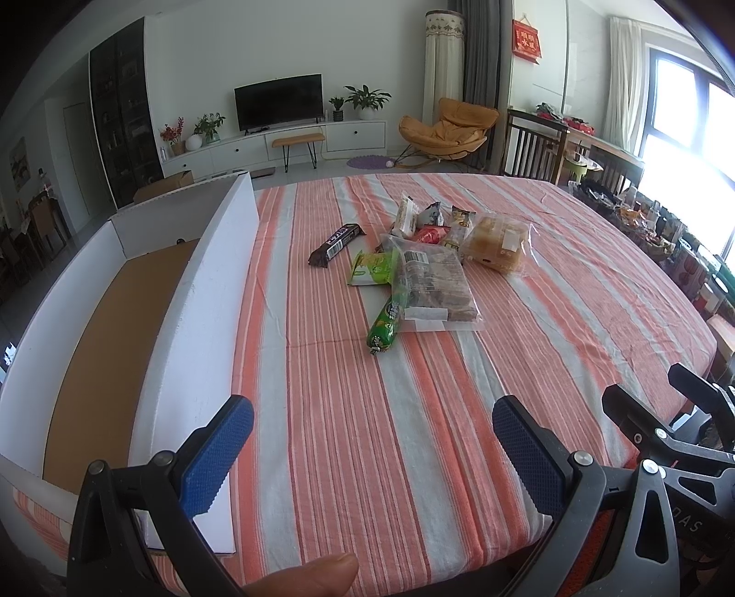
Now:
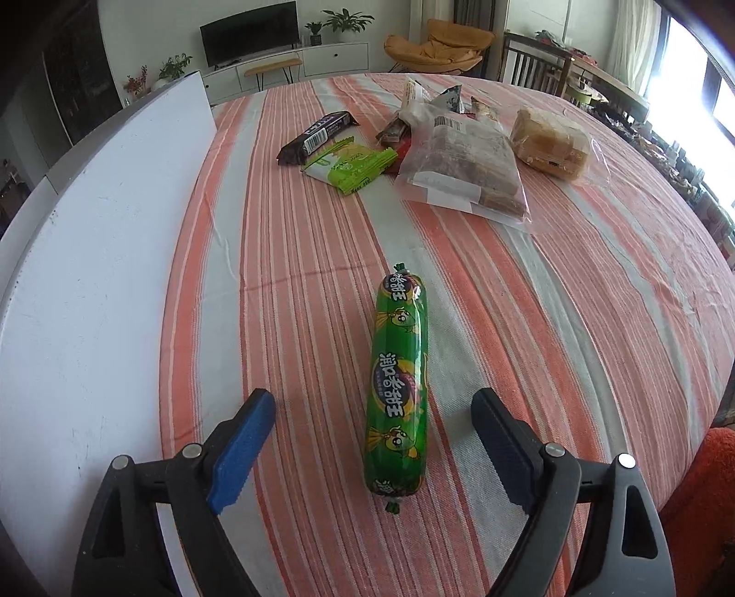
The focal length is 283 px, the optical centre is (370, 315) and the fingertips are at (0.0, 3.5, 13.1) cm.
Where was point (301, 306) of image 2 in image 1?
[322, 359]
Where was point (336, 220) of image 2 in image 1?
[345, 309]
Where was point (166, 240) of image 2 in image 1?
[234, 307]
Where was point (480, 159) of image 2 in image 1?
[443, 285]
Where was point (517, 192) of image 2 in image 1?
[470, 302]
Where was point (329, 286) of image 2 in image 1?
[338, 350]
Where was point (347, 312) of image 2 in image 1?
[348, 366]
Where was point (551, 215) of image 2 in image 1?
[491, 303]
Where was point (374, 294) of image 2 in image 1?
[362, 355]
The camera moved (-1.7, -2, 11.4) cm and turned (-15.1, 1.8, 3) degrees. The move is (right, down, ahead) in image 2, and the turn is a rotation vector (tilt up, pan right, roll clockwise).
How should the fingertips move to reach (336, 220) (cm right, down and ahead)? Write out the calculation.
Match in image 1: (345, 309)
Lens distortion: too large to triangulate
Estimated depth ≈ 17.2 cm
Right of the camera ≈ -2.1 cm
Down from the camera ≈ -6.1 cm
From the fingertips = (right, down, depth) - fingertips = (-2.1, -6.1, 17.2) - (0.0, 3.5, 13.1) = (-2.1, -9.6, 4.1) cm
Between the fingers? no
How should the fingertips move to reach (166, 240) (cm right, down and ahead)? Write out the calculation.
Match in image 1: (234, 307)
Lens distortion: too large to triangulate
Estimated depth ≈ 15.2 cm
Right of the camera ≈ -14.0 cm
Down from the camera ≈ -5.2 cm
From the fingertips = (right, down, depth) - fingertips = (-14.0, -5.2, 15.2) - (0.0, 3.5, 13.1) = (-14.0, -8.7, 2.1) cm
Between the fingers? no
